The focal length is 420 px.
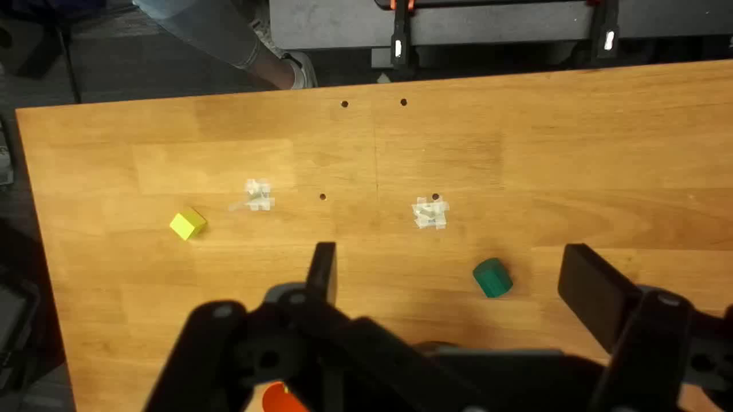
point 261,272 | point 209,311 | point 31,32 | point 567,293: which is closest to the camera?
point 209,311

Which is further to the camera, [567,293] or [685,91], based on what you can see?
[685,91]

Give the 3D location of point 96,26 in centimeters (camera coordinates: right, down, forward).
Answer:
(-93.4, -62.9, 144.6)

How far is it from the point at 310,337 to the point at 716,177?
1.871ft

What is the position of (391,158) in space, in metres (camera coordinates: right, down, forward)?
(0.032, -0.067, 0.565)

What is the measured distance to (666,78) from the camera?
47.4 cm

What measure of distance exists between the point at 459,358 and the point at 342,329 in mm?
27

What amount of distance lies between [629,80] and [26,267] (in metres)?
1.85

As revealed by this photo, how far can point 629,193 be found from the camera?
0.51 metres

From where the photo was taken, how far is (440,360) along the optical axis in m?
0.10

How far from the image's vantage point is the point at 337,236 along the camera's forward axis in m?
0.61

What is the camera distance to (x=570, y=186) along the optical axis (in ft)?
1.72

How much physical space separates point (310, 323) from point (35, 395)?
234.9 cm

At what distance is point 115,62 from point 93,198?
1007mm

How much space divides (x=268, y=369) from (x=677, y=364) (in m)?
0.10

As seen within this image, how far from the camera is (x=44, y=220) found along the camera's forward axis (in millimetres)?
722

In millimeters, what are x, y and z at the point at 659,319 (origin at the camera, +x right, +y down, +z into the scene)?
(72, 27, 103)

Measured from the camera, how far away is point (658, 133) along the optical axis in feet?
1.60

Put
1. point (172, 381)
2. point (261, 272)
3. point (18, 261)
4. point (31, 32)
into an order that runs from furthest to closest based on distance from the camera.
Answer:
1. point (18, 261)
2. point (31, 32)
3. point (261, 272)
4. point (172, 381)

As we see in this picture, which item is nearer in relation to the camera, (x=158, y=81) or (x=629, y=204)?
(x=629, y=204)

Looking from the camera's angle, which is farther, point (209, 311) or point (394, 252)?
point (394, 252)

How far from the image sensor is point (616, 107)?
0.49m

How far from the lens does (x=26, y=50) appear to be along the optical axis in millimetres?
1415
